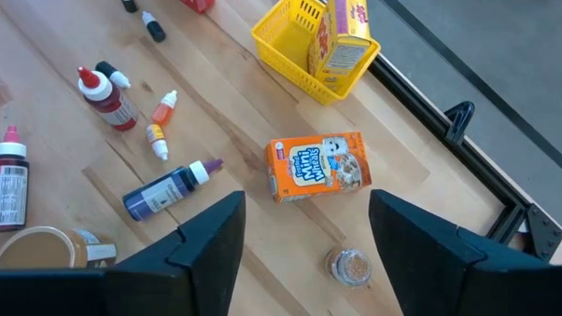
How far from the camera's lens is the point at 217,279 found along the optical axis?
0.07m

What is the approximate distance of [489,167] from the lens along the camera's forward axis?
44.5cm

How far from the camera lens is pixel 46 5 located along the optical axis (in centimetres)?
42.4

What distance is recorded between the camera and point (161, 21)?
44.4 centimetres

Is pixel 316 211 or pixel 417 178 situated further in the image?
pixel 417 178

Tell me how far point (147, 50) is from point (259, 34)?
16.2 cm

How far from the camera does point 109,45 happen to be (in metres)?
0.42

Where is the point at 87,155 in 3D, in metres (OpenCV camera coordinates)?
(-0.240, -0.004, 0.378)

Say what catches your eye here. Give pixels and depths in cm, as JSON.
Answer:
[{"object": "orange box", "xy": [317, 166], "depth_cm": 37.5}, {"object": "orange dropper", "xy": [164, 107], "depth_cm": 39.3}, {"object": "small jar", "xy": [349, 265], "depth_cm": 33.5}, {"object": "yellow basket", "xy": [288, 35], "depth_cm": 46.4}, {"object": "yellow box", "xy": [342, 31], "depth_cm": 33.4}]

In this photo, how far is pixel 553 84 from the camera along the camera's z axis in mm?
1659

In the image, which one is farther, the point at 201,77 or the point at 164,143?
the point at 201,77

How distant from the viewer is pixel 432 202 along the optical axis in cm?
43.1

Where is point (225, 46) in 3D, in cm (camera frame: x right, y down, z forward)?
(-8.2, -16.6, 44.9)

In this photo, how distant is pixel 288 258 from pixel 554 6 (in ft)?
8.16

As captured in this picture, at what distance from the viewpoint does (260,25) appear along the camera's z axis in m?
0.40

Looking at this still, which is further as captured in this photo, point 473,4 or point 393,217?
point 473,4

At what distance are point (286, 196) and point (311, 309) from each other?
142 millimetres

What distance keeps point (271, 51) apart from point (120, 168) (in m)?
0.24
